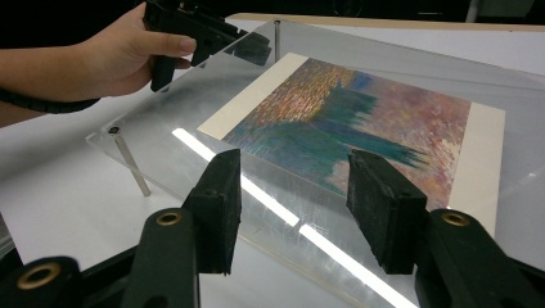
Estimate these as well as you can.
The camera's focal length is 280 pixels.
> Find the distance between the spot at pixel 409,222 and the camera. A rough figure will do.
Somewhere near 0.07 m.
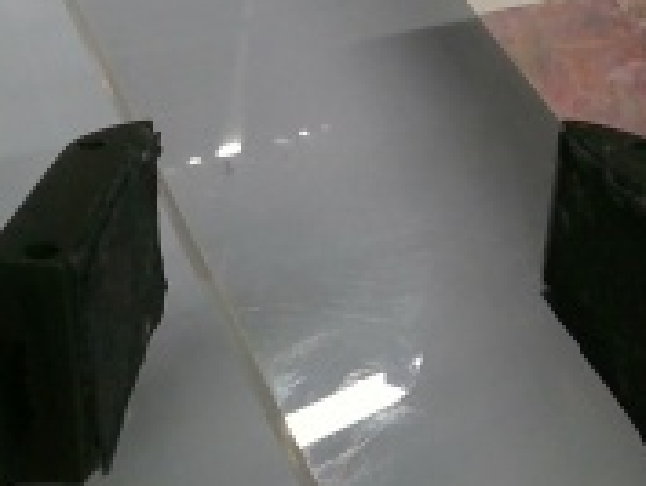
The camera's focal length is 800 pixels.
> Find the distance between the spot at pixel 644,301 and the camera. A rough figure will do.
Somewhere near 0.08 m.
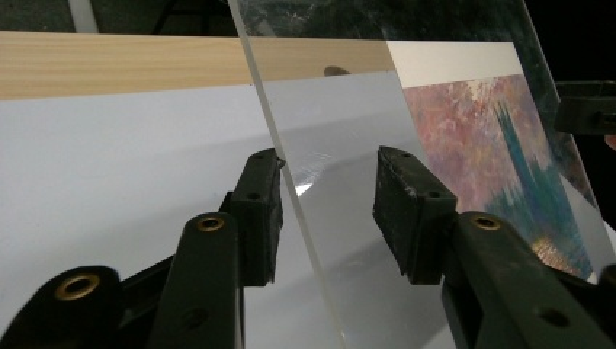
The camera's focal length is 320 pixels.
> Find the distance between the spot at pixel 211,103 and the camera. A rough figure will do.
Somewhere near 0.29 m.
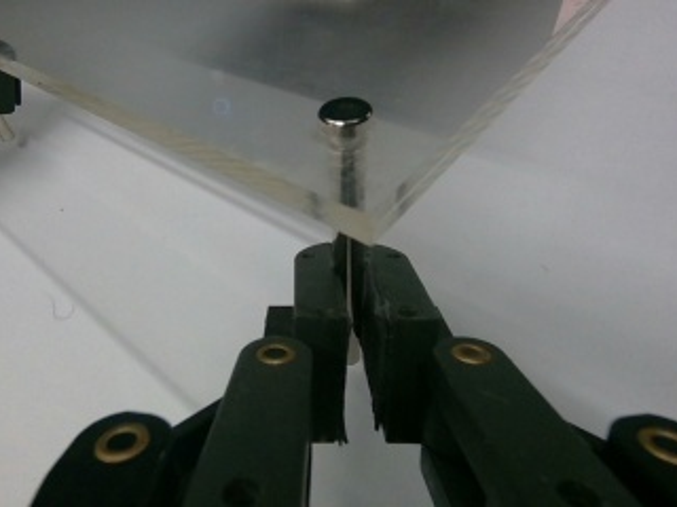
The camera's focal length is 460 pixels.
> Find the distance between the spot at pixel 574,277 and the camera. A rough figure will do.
Somewhere near 0.13 m.
